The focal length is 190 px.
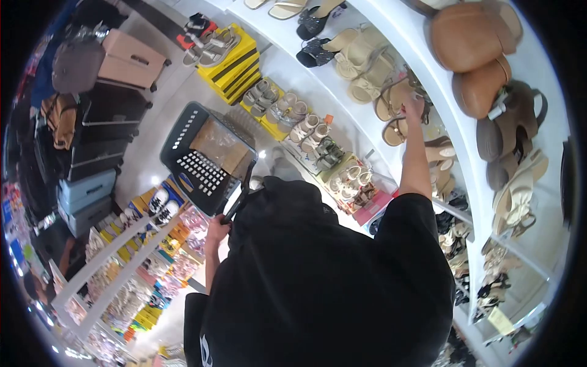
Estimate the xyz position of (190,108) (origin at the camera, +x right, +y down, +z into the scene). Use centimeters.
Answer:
(-48.6, -37.2, 80.2)

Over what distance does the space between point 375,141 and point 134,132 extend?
170.7cm

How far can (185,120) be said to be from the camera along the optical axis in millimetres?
845

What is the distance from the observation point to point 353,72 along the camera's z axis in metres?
0.46

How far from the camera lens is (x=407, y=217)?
27.9cm

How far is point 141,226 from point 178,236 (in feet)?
0.97

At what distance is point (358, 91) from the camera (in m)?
0.51

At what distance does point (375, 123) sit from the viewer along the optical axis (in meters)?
0.57

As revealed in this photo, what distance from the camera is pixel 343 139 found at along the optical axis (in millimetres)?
1270

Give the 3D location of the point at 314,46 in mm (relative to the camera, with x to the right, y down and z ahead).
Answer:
(82, -403, 449)

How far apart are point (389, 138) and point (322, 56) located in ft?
1.13

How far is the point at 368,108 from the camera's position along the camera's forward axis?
1.826ft

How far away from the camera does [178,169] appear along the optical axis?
35.93 inches

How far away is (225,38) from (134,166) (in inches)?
53.23

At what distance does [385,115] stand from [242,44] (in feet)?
2.21

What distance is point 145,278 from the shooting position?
1.07m

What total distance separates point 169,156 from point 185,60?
0.52 m

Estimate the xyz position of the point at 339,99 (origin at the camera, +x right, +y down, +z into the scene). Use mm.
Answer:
(170, -268, 554)
